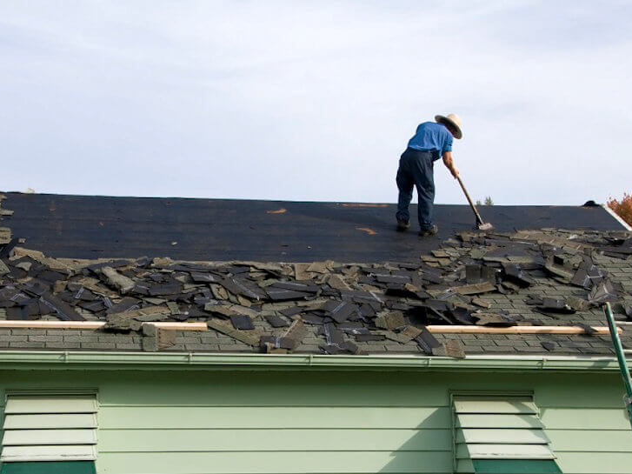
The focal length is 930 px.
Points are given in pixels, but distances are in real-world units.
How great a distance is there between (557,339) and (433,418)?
5.20ft

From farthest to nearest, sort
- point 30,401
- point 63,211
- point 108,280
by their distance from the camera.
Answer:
point 63,211 > point 108,280 > point 30,401

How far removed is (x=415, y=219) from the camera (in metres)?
13.5

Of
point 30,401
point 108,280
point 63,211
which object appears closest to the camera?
point 30,401

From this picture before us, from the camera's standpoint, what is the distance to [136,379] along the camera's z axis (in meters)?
8.48

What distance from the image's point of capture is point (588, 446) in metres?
9.01

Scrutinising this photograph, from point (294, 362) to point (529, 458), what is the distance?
2348 millimetres

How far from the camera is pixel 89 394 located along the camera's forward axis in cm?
839

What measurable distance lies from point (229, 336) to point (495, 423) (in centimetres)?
265

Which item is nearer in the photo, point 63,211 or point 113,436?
point 113,436

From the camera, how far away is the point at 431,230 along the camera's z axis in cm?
1260

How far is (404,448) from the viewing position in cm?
874

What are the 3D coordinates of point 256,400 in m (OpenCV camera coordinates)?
(-0.55, 1.52, 8.65)

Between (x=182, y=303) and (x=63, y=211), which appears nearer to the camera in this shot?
(x=182, y=303)

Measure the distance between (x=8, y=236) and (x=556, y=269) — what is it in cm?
663

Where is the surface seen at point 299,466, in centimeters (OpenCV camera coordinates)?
(-15, 211, 855)

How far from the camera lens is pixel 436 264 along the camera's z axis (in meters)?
11.5

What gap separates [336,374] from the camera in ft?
28.8

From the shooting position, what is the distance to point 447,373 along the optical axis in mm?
8912

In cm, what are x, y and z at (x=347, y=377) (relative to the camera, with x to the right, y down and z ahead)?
(30, 132, 879)

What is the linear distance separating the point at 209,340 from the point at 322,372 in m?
1.10

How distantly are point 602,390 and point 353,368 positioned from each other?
2.54 m
